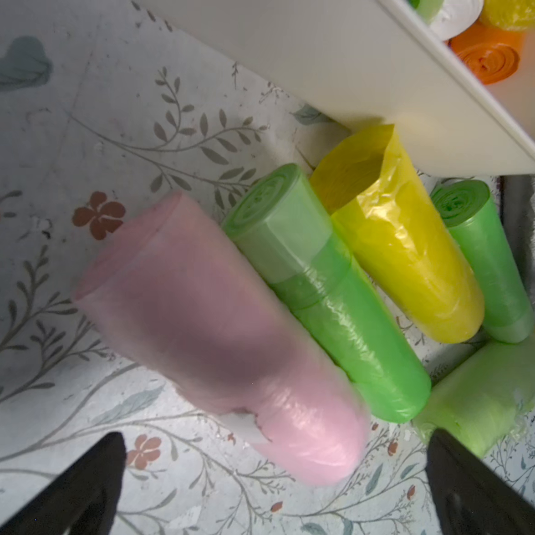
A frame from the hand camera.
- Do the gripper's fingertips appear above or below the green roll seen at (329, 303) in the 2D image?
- In the 2D image, the gripper's fingertips are below the green roll seen at (329, 303).
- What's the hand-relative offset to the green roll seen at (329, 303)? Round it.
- Move 0.02 m right, 0.02 m up and 0.05 m forward.
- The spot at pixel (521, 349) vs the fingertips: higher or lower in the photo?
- The spot at pixel (521, 349) is higher in the photo.
